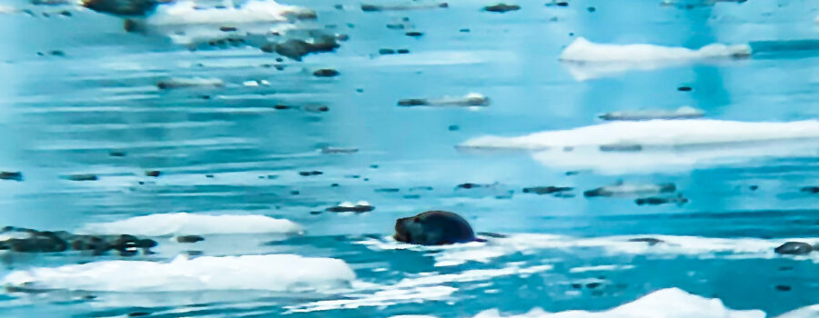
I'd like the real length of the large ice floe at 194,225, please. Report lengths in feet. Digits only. 2.9
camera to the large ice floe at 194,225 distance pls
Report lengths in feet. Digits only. 15.7
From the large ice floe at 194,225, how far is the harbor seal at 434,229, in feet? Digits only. 3.1
